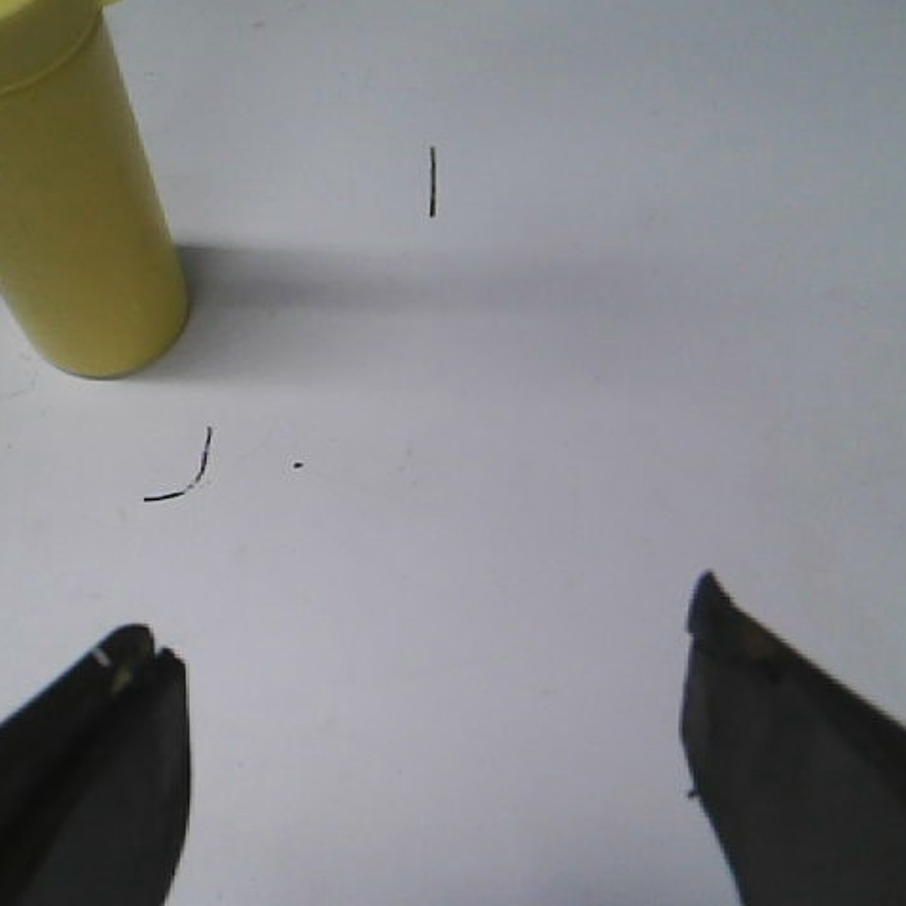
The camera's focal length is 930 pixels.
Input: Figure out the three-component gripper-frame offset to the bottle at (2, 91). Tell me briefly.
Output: 10.3 cm to the left, 6.8 cm up and 15.1 cm forward.
